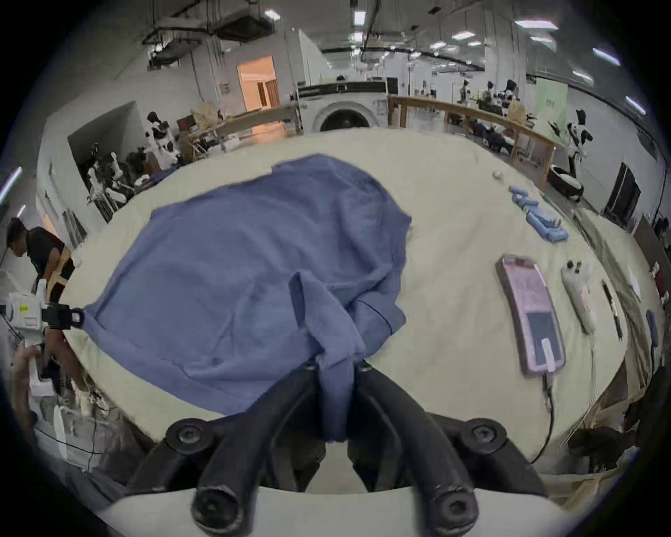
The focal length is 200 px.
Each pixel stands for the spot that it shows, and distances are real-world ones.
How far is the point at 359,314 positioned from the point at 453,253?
0.575ft

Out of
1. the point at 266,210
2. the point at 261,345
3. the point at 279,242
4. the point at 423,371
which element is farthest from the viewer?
the point at 266,210

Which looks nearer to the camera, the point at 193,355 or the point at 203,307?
the point at 193,355

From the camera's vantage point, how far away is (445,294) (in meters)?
0.20

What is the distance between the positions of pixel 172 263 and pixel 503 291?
20.02 inches

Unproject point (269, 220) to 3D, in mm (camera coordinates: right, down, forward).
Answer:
(-108, -80, 309)

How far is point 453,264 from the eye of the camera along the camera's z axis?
8.95 inches

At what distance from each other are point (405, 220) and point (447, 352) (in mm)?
180

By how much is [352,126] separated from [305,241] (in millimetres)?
1305

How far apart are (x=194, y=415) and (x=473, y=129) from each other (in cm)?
576.0

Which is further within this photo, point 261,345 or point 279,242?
point 279,242

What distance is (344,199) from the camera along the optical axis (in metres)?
0.30

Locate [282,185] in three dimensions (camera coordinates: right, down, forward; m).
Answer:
(-0.100, -0.157, 0.349)

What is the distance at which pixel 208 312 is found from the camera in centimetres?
21.0

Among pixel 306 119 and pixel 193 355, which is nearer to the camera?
pixel 193 355

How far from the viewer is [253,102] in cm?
450.8

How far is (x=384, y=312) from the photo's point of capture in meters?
0.15

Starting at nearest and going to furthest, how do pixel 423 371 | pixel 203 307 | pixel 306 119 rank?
pixel 423 371
pixel 203 307
pixel 306 119

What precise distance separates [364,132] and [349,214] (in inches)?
26.12

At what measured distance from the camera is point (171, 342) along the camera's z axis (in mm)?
180

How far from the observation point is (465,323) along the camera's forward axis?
0.18 m

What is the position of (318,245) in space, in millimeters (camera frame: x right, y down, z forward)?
(-23, -30, 260)

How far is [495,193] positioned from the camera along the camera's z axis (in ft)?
1.13
